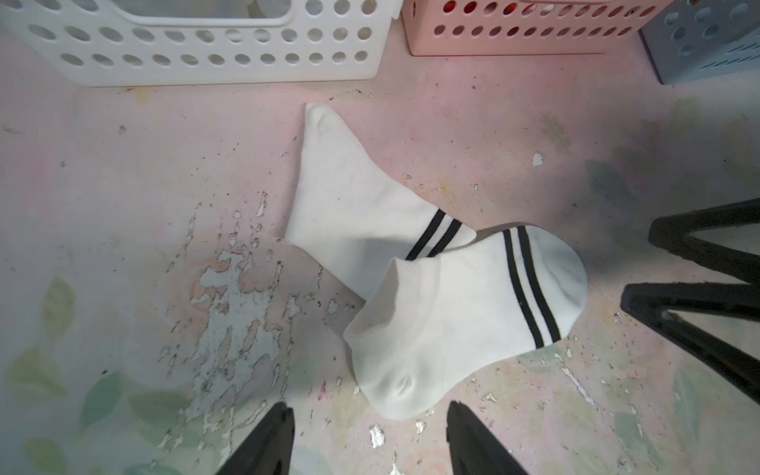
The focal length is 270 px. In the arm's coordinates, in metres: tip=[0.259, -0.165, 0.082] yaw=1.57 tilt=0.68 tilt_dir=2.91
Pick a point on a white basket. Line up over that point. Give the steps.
White basket: at (206, 69)
Where the gripper would land: (350, 364)
Error right in the image ~ -0.092 m
Error up in the image ~ 0.166 m
Image right, in the arm's axes = (cos(yaw), sin(yaw)) = (cos(1.57), sin(1.57)) = (0.001, 1.000)
Image up, in the arm's axes = (-sin(yaw), cos(yaw)) = (-1.000, 0.001)
Move = error right * image right + error up * image up = -0.092 * (0.001, 1.000) + 0.166 * (-1.000, 0.001) = (-0.166, -0.092) m
Target = tip + move = (0.259, -0.165) + (-0.166, -0.092) = (0.093, -0.257) m
Length of the move = sqrt((-0.166)**2 + (-0.092)**2) = 0.190 m
Already lined up (within 0.02 m)? 0.190 >= 0.02, so no
